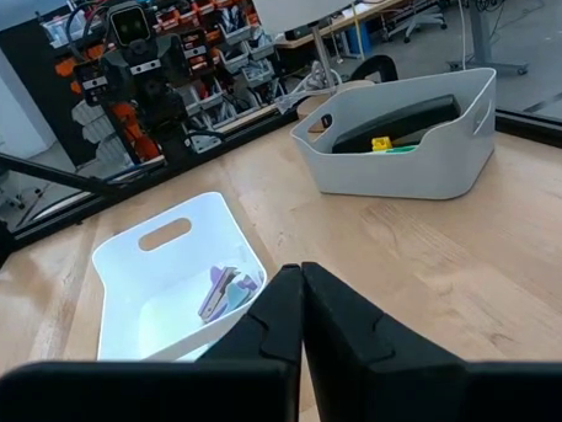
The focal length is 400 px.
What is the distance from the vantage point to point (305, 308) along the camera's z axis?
8.5 cm

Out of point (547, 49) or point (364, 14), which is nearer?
point (364, 14)

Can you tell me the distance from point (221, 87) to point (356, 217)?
82.03 inches

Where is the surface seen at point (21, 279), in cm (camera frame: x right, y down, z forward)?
(-40.2, 10.7, 59.0)

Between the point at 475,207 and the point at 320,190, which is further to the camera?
the point at 320,190

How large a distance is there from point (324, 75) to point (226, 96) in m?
1.763

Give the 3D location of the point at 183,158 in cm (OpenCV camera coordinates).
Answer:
(-18.3, -9.9, 73.5)

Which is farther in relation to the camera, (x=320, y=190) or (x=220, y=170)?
(x=220, y=170)

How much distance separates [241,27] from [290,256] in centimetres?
208.7

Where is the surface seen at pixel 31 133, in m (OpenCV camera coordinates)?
(-2.840, -0.879, 4.336)

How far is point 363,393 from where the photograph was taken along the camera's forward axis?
5.9cm

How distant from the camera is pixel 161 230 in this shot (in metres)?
0.419

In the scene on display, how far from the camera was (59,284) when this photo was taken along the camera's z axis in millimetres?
531

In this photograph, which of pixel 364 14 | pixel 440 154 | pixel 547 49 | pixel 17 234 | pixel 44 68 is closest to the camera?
pixel 440 154

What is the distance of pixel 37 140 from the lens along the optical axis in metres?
4.380

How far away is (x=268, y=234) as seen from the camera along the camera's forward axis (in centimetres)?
45.7

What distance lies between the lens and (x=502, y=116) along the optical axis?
0.465 metres

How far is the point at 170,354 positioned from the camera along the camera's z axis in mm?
232

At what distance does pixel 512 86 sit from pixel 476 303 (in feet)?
9.335

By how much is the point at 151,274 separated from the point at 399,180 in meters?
0.272

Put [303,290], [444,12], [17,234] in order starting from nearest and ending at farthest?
[303,290], [17,234], [444,12]

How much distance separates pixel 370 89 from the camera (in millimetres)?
507

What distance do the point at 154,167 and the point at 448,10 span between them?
499.5cm
